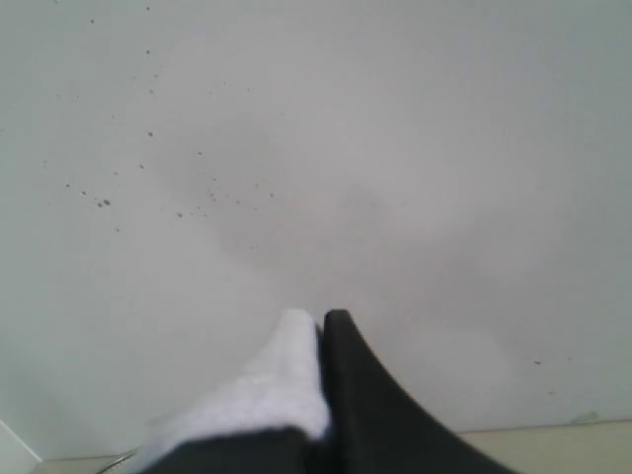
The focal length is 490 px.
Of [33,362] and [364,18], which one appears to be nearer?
[364,18]

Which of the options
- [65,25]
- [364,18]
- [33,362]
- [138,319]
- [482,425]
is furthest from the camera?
[33,362]

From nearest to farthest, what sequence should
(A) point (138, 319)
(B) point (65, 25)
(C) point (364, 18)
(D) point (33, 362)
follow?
1. (C) point (364, 18)
2. (B) point (65, 25)
3. (A) point (138, 319)
4. (D) point (33, 362)

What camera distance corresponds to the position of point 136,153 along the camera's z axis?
15.17 inches

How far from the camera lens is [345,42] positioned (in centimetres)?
28.6

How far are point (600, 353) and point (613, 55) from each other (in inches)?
8.04

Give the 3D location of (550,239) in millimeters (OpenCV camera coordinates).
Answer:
(148, 15, 309)

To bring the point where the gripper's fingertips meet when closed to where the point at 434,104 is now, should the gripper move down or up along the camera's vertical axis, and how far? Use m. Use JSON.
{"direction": "up", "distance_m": 0.100}

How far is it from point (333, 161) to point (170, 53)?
0.430 feet

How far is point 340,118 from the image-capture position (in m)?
0.313

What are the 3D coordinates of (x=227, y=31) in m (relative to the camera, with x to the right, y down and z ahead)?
(-0.055, -0.116, 0.307)

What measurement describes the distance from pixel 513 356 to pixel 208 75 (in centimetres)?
30.0

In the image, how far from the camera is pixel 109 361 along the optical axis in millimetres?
557

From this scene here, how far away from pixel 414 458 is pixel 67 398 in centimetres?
69.9

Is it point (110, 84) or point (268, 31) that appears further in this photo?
point (110, 84)

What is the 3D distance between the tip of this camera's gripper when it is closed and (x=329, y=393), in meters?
0.025

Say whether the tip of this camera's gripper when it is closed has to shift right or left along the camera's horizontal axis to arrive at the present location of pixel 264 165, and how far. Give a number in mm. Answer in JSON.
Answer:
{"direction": "left", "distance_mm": 38}

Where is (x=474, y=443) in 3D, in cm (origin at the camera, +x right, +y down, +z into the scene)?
(13.4, 19.1, 41.2)

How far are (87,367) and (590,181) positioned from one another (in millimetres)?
558

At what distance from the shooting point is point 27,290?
538 millimetres

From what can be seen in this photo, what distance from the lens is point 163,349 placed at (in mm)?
512

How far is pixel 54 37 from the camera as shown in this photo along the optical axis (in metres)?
0.353

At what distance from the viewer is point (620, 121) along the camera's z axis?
0.260 meters

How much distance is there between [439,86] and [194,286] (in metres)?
0.283

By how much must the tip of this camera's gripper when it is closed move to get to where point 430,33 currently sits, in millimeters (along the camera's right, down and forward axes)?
(61, -134, 148)

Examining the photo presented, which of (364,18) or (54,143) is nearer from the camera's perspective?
(364,18)

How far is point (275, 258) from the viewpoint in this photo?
396 millimetres
